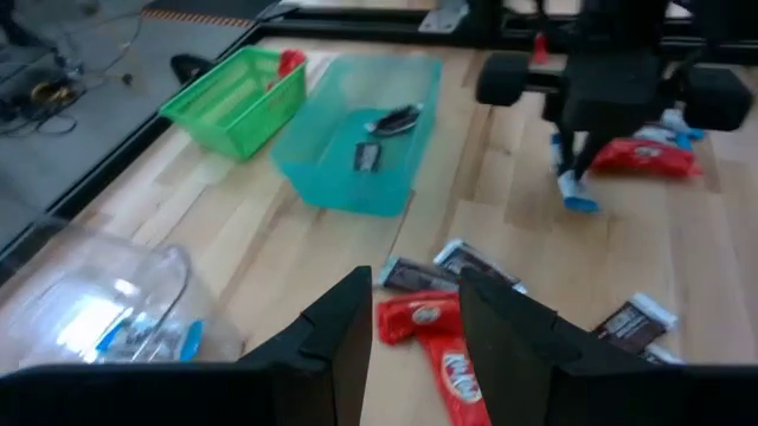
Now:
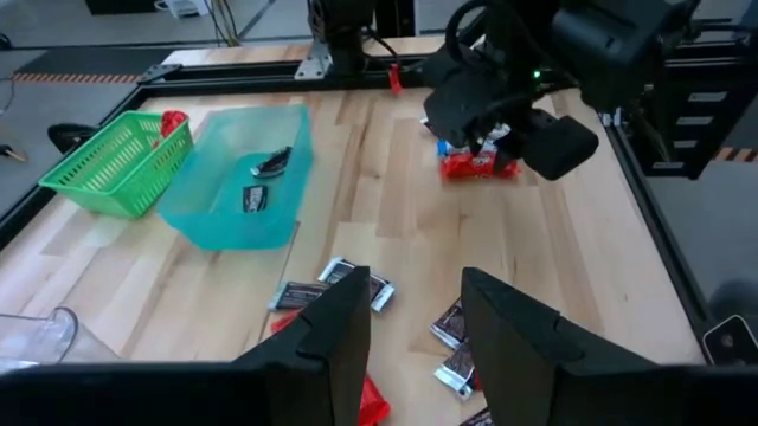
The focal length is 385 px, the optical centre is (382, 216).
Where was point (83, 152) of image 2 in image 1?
[202, 83]
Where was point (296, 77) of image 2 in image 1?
[421, 29]
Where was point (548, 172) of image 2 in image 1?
moved
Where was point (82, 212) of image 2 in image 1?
[193, 145]
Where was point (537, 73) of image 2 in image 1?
moved
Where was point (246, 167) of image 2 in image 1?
[361, 121]
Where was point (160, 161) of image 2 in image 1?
[274, 103]
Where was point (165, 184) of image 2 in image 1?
[275, 128]
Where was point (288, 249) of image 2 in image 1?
[400, 220]
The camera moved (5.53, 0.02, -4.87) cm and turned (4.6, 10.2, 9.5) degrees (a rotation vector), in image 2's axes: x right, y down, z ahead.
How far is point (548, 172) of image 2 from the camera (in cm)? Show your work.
In image 1: it moved, so can't triangulate
Estimated depth ≈ 32.3 cm
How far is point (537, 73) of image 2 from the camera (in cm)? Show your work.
In image 1: it moved, so can't triangulate
Estimated depth ≈ 31.6 cm
